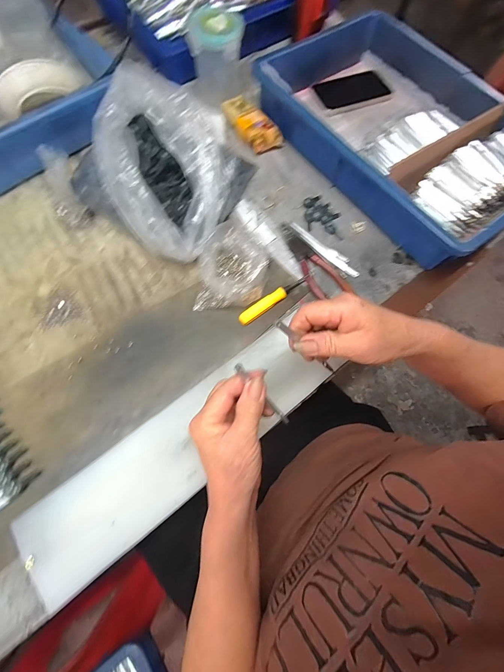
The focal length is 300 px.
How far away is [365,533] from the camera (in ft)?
0.765

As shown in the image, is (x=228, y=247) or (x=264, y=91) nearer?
(x=228, y=247)

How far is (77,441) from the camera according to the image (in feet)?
1.072

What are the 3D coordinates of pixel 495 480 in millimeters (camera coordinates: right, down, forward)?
(160, 95, 194)

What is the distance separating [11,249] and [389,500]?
53.5cm

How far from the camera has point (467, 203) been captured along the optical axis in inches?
17.07

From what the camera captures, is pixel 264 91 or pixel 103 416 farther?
pixel 264 91

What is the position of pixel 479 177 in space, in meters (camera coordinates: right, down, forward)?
(0.327, -0.229, 0.426)

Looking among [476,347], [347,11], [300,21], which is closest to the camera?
[476,347]

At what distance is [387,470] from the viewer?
254 mm

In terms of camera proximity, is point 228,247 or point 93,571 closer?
point 93,571

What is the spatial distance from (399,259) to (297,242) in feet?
0.501

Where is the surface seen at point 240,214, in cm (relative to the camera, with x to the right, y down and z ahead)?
(-1.7, -18.6, 45.1)

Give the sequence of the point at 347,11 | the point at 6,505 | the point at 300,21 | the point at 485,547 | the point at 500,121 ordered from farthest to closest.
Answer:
the point at 347,11 > the point at 300,21 > the point at 500,121 > the point at 6,505 > the point at 485,547

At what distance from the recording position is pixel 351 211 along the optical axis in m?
0.461

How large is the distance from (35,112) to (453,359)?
582mm

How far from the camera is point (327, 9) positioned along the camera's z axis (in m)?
0.499

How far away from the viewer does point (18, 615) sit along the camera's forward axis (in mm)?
275

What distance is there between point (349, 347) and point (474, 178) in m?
0.379

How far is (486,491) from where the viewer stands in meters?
0.194

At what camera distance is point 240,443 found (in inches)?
9.32

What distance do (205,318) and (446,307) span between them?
1.070m
